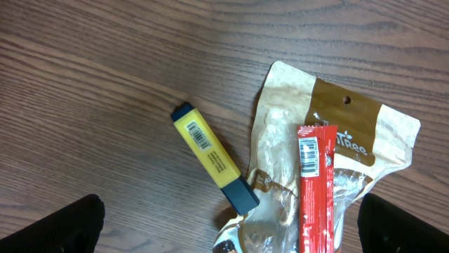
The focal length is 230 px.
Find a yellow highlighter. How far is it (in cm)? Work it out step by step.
Location: (191, 125)
Opposite edges: (179, 108), (250, 210)
Size in pixels = √((250 − 179)² + (210 − 108)²) = 124 px
Physical size ≈ 11.6 cm
Distance from the camera = focal length × physical size / size in pixels = 230 × 11.6 / 124 = 21.5 cm
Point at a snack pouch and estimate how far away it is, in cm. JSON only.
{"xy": [302, 100], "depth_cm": 20.3}
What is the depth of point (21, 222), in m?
0.238
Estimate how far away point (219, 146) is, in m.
0.207
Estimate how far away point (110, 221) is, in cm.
24.0
